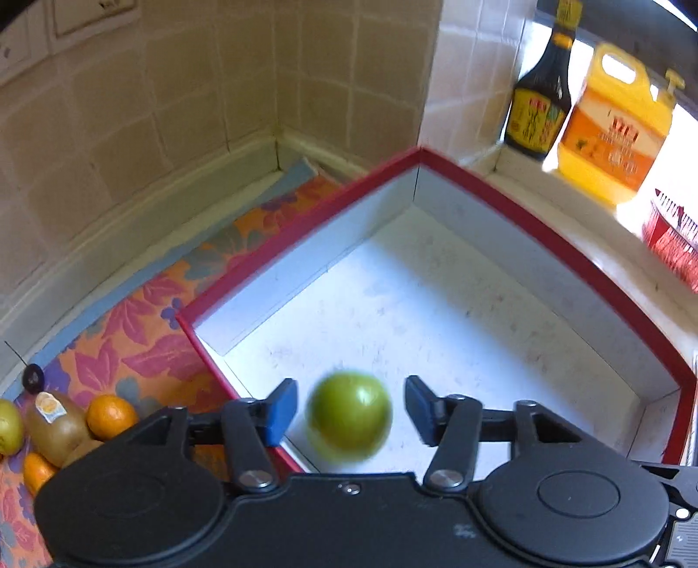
Q1. Estimate the camera's range to the dark sauce bottle at x=541, y=105. Answer in mm. Just the number.
A1. 330

Q2. How far off is the red-rimmed white tray at x=514, y=214 from whoever took this picture, in mm? Just the number.
A2. 214

Q3. How far is the floral mat at x=143, y=332 from me, looking through this camera, in mm? Just the number.
A3. 229

Q4. Along the viewing direction, how far away is the point at x=256, y=65, in mm? Just the number.
A4. 277

Q5. If I'm looking through this camera, how far away is the point at x=616, y=300, in mm? Just the number.
A5. 181

Q6. Estimate the distance between the camera and the point at x=594, y=390. Answer in mm. Just the number.
A6. 204

